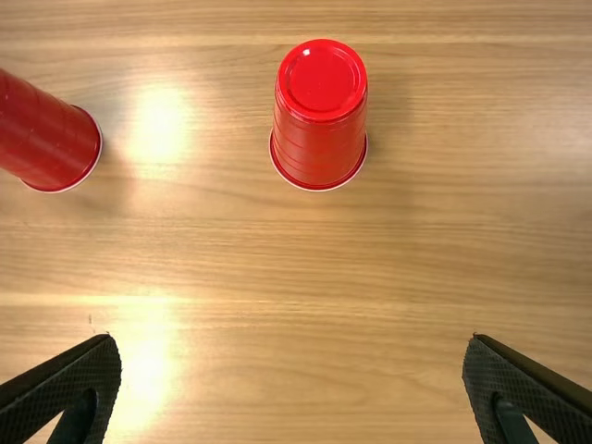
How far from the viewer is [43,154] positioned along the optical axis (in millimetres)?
320

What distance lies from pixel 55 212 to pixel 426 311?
37.3cm

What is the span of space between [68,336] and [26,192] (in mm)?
154

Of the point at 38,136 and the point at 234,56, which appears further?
the point at 234,56

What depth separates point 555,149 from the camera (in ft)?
1.124

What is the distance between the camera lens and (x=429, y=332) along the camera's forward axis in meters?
0.320

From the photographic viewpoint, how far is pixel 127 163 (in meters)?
0.364

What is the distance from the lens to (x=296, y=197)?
1.142 feet

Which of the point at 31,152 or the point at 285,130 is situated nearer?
the point at 285,130

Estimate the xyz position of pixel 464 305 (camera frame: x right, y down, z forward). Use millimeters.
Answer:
(158, 74, 323)

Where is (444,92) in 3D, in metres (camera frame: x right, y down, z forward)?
(0.155, -0.132, 0.358)

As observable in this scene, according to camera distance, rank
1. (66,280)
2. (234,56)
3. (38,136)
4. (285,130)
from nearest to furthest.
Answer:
1. (285,130)
2. (38,136)
3. (66,280)
4. (234,56)

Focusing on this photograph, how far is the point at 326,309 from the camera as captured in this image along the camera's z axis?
0.329 metres

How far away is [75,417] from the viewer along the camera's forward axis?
0.082 meters

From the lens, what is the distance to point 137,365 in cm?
32.9

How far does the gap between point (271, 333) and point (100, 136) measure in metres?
0.265

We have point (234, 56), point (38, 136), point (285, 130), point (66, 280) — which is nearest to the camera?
point (285, 130)

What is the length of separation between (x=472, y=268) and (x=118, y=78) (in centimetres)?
40.6

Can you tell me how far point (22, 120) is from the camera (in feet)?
0.952

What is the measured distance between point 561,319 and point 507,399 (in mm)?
312

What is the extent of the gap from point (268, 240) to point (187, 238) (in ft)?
0.259

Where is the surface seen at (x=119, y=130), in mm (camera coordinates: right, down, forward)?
(-177, -96, 370)
